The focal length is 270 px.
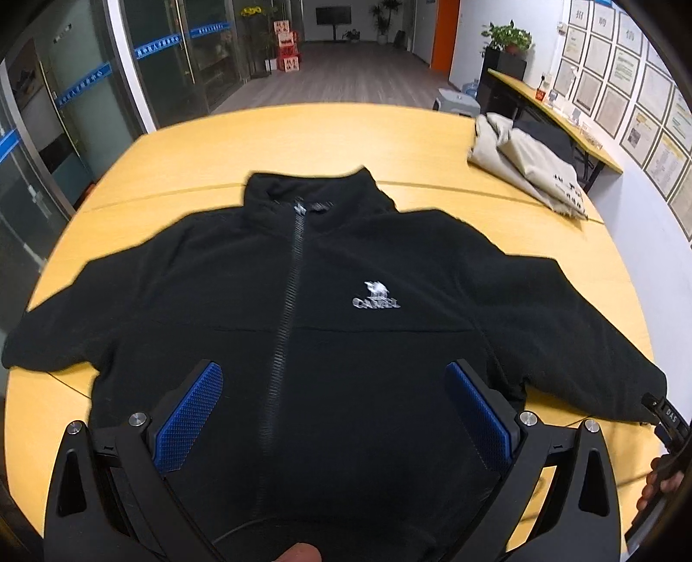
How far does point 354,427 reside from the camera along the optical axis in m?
0.22

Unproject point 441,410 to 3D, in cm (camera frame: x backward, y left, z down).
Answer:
(-22.8, -10.7, 12.6)

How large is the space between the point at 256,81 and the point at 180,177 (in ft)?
13.22

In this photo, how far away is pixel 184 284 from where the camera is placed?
1.009ft

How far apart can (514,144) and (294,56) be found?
457.9 cm

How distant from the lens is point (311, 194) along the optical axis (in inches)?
14.55

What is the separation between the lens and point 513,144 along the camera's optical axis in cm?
39.9

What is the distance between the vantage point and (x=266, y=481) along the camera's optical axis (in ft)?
0.62

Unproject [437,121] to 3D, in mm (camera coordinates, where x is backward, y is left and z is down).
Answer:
(-566, -272, -426)

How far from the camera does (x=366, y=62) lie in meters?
3.62

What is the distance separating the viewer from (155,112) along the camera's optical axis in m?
1.60

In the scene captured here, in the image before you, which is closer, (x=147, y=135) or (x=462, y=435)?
(x=462, y=435)

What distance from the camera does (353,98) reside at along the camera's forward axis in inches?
96.38

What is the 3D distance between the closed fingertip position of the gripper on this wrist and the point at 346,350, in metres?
0.14

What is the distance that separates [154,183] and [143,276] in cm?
28.8

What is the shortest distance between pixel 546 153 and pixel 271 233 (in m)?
0.64

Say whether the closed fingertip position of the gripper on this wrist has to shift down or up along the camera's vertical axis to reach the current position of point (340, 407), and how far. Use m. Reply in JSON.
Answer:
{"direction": "down", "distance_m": 0.082}

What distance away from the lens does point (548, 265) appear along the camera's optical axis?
0.31m

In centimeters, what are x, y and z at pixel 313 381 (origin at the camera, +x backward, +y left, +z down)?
(-24.7, 2.0, 9.5)

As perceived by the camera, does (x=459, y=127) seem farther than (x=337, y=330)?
Yes

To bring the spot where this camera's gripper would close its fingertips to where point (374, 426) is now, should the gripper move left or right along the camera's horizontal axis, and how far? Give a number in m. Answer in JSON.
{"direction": "right", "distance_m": 0.039}

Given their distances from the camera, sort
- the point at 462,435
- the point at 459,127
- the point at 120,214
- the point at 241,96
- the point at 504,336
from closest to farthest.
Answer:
the point at 462,435 → the point at 504,336 → the point at 120,214 → the point at 459,127 → the point at 241,96

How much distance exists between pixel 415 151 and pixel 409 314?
1.194ft

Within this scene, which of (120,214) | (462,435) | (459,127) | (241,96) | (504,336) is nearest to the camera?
(462,435)

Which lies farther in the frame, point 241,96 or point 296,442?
point 241,96

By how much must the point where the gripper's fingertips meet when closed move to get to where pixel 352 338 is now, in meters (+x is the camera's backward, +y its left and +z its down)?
(-0.140, -0.019, 0.022)

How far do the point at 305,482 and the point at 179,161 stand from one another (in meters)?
0.65
